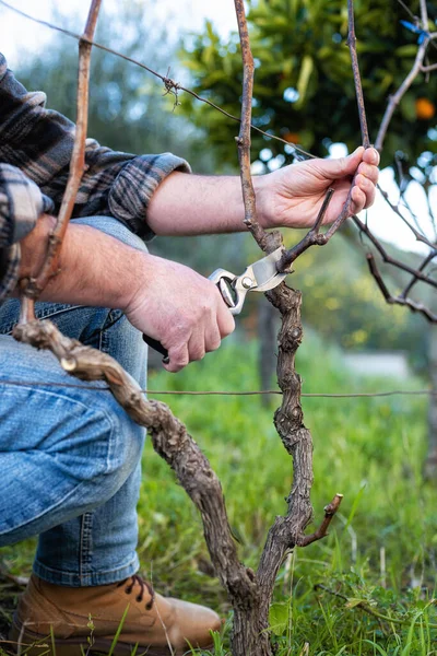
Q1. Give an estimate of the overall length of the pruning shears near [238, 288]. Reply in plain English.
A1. around 0.20 metres

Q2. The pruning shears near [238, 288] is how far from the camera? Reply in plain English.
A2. Around 1.35 metres.

